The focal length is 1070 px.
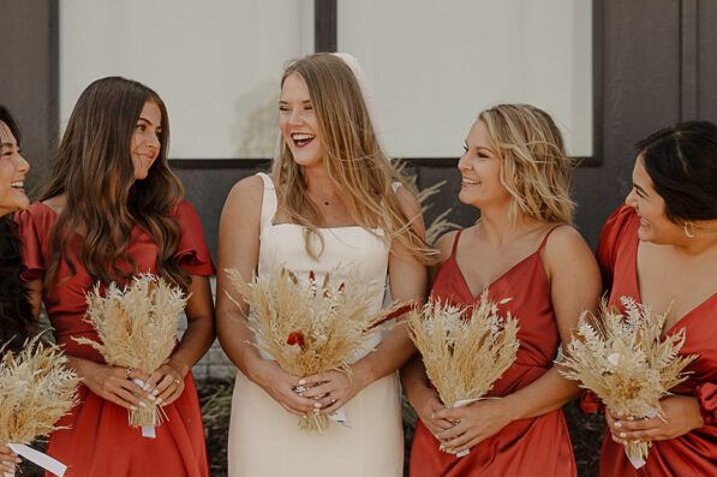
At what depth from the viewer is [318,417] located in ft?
10.9

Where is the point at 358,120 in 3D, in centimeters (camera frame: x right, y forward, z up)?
(0, 367, 40)

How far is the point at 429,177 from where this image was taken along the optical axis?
7.37 meters

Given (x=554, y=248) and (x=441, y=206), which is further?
(x=441, y=206)

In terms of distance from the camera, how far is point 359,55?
756 cm

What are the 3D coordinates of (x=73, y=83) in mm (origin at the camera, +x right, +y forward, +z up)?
(-1966, 7389, 1069)

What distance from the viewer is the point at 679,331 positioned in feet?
10.2

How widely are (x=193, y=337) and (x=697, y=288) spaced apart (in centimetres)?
162

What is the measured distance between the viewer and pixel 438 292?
11.7 feet

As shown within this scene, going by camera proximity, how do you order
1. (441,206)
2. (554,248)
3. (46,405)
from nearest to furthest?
(46,405) → (554,248) → (441,206)

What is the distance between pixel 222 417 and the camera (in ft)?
20.2

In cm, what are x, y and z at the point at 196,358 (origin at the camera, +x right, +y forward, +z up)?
(-55, 358, -40)

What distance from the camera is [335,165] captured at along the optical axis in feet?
11.9

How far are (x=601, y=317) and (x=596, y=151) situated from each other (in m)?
4.03

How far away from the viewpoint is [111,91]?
3.47m

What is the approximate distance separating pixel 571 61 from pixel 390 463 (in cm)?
453

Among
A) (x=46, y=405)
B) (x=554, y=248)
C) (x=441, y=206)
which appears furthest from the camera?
(x=441, y=206)

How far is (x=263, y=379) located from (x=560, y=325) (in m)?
0.97

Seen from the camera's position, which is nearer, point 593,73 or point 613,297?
point 613,297

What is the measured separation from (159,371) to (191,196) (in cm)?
414

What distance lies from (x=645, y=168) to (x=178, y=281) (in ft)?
4.95

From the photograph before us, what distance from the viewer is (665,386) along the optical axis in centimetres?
306
